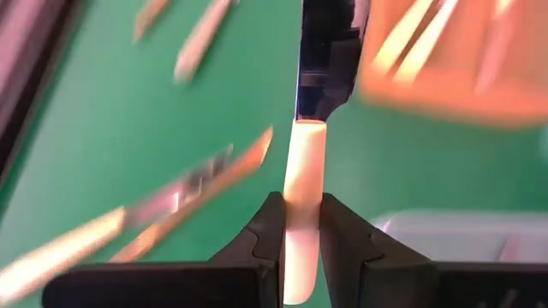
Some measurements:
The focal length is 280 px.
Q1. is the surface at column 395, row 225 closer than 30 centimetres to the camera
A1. Yes

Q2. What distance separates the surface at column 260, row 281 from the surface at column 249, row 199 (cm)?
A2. About 21.3 centimetres

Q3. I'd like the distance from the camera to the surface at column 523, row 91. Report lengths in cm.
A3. About 27.2 centimetres

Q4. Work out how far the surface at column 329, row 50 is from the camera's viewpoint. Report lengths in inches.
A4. About 3.2 inches

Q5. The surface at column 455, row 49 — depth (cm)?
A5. About 27.6 centimetres

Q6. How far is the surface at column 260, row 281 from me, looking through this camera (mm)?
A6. About 39 millimetres

